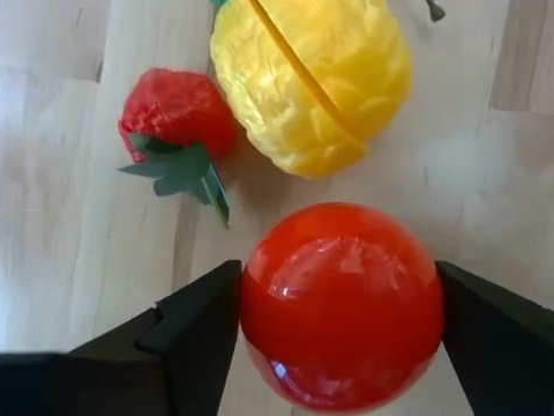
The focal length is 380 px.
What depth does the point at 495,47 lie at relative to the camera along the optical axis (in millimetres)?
114

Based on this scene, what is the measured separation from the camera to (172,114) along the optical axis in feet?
0.35

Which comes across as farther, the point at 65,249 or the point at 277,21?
the point at 65,249

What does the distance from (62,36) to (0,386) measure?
14.1 centimetres

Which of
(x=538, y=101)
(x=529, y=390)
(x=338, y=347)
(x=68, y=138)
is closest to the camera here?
(x=529, y=390)

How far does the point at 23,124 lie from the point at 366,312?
0.14 metres

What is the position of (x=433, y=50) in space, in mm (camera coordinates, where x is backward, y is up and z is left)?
(-117, 51, -50)

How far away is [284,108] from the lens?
85mm

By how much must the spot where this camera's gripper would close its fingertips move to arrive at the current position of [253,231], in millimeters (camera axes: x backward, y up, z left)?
(-21, 12, 25)

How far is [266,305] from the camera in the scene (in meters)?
0.09

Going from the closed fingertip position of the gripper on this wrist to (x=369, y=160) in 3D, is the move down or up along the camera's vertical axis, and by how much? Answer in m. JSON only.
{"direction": "up", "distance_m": 0.036}

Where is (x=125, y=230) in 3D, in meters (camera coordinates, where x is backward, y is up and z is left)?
(-0.138, -0.008, 0.054)

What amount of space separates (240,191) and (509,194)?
8.8cm

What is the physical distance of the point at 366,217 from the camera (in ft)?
0.30

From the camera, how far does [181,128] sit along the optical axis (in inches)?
4.20

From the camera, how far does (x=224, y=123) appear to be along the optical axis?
112 millimetres

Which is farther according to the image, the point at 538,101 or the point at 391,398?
the point at 538,101

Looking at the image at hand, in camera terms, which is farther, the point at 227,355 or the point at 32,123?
the point at 32,123

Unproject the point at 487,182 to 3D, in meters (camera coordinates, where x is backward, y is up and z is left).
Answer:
(-0.115, 0.008, -0.067)

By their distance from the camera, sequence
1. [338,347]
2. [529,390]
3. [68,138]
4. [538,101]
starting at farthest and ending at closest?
[68,138], [538,101], [338,347], [529,390]

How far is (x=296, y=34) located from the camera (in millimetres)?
82

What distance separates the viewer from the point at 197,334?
73 mm

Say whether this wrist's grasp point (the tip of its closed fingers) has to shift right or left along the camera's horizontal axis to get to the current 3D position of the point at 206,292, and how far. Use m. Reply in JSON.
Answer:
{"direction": "left", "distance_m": 0.033}

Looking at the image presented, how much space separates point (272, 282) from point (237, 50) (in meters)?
0.06

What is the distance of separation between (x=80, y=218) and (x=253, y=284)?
83mm

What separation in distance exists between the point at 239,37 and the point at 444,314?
0.274ft

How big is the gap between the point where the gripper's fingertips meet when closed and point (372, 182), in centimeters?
3.5
